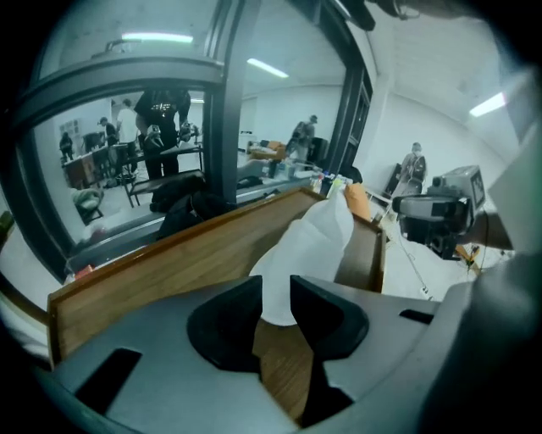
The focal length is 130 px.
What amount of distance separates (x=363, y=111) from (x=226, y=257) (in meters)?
3.063

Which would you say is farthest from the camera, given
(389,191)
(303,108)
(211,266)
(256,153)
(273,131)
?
(273,131)

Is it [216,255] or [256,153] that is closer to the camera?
[216,255]

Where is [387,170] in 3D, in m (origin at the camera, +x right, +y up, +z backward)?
(2.782, 1.087, -2.442)

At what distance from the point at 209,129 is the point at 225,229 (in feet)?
1.791

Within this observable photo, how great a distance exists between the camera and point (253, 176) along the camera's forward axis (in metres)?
1.105

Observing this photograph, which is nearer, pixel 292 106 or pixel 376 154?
pixel 376 154

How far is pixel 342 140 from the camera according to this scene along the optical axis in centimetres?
153.5

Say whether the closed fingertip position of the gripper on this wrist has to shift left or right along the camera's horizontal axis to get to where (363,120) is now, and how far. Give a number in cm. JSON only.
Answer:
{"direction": "right", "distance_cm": 171.2}

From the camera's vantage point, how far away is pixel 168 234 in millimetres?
421

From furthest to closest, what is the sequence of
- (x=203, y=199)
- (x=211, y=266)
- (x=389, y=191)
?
(x=389, y=191) > (x=203, y=199) > (x=211, y=266)

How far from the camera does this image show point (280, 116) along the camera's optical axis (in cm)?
407.5

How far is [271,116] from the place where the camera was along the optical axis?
14.086 ft

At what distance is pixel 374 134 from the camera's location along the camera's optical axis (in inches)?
73.08

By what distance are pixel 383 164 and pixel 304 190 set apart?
3491mm

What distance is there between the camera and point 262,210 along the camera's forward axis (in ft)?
0.955

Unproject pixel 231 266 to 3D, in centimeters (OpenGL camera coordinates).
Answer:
(-6.1, -7.4, -17.2)

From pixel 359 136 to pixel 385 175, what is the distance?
52.93 inches

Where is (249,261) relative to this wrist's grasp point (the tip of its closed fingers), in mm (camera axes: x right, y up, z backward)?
(-45, -17, -75)

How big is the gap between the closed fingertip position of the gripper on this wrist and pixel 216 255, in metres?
0.118

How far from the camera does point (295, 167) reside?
145.7 cm

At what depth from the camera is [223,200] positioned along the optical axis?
0.556 meters

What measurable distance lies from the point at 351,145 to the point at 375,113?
2.785 ft

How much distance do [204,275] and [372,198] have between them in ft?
8.436

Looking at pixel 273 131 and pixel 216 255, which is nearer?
pixel 216 255

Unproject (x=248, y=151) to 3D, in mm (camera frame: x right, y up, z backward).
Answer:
(-1127, 2824, -5269)
